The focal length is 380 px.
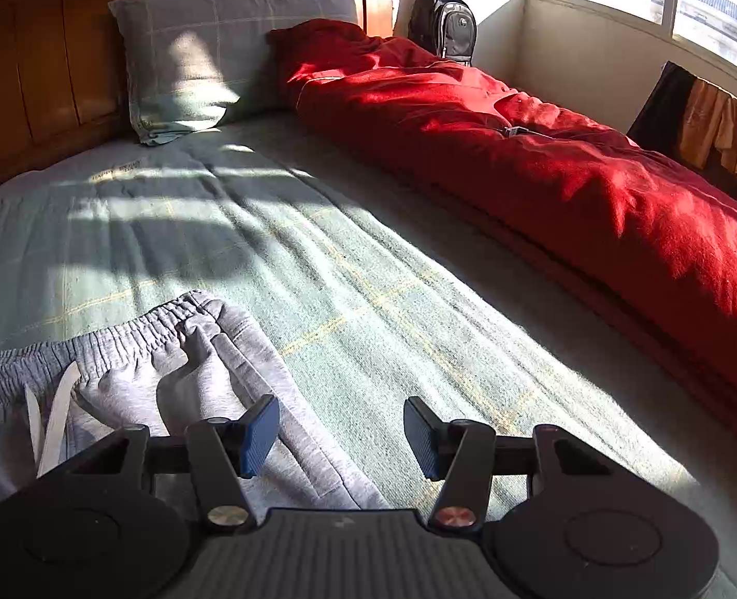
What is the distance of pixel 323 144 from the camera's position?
25.84 inches

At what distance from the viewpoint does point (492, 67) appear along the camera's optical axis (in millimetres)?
1715

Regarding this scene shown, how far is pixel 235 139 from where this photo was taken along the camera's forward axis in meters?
0.686

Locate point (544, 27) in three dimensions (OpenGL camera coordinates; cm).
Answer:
(99.2, 149.7, -156.3)

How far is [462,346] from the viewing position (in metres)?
0.324

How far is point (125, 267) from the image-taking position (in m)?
0.361

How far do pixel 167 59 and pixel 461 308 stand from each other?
76.9cm

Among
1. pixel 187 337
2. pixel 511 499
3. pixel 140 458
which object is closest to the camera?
pixel 140 458

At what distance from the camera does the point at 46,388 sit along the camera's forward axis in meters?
0.209

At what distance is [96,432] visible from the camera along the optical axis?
0.200 meters

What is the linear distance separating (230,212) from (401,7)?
1.246m

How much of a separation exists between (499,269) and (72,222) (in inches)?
22.57

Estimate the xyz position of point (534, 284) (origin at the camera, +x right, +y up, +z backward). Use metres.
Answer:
(0.183, 0.017, -0.398)

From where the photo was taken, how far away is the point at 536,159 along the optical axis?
0.423 metres

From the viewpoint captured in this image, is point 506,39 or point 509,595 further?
point 506,39

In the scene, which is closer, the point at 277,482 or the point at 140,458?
the point at 140,458
